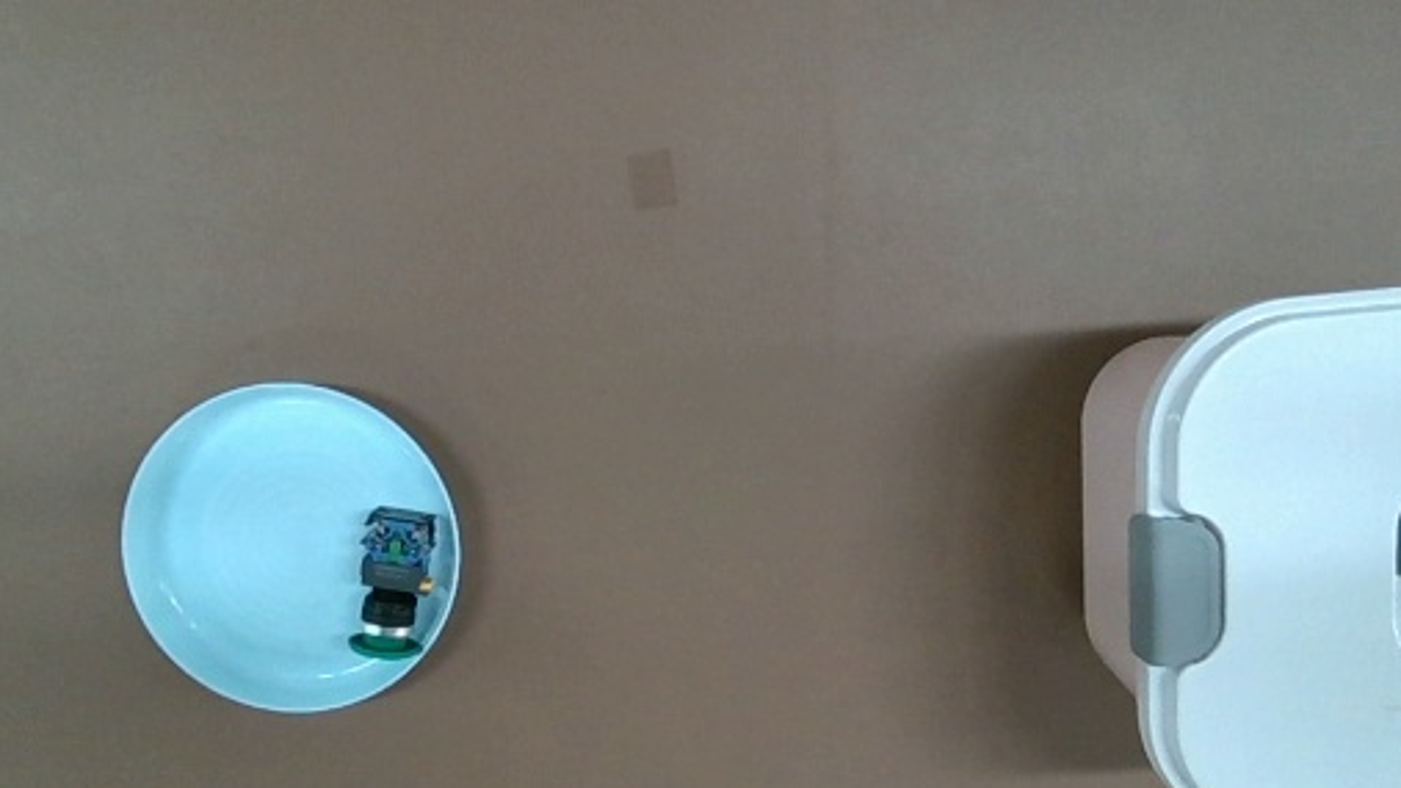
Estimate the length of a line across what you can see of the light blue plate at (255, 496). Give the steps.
Actual span ≈ 18.4 cm
Edge pixels: (291, 385), (291, 711)
Span in the image = 711 - 385 = 326 px
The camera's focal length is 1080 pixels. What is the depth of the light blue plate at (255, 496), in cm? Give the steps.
Depth = focal length × actual span / span in the image = 1080 × 18.4 / 326 = 61.0 cm
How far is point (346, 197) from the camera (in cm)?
57.6
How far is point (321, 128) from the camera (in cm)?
57.1
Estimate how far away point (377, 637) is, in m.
0.58
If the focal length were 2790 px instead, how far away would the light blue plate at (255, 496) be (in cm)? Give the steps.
Depth = focal length × actual span / span in the image = 2790 × 18.4 / 326 = 157.5 cm
